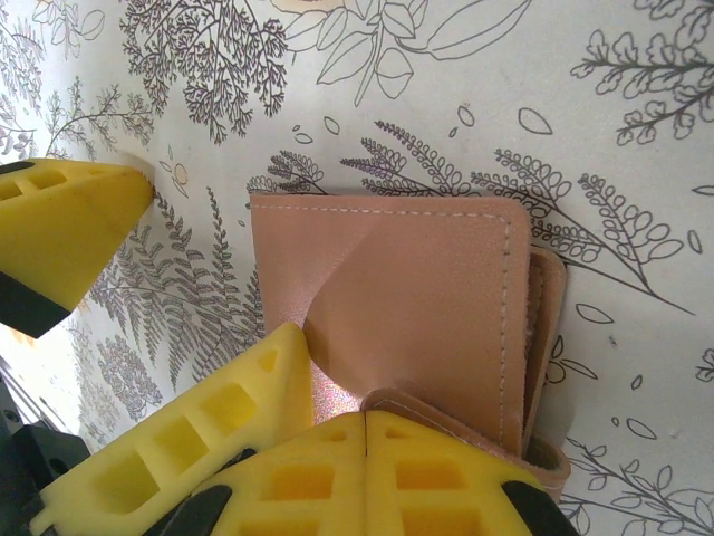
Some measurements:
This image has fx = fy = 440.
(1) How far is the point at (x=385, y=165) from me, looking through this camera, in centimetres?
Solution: 9.9 cm
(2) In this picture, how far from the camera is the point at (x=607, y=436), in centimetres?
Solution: 8.5 cm
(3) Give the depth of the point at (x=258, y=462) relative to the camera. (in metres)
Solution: 0.070 m
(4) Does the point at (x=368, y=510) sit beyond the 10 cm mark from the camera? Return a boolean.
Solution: false
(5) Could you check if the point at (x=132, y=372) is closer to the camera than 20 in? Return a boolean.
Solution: true
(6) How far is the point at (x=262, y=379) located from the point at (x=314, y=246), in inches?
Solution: 1.3 in
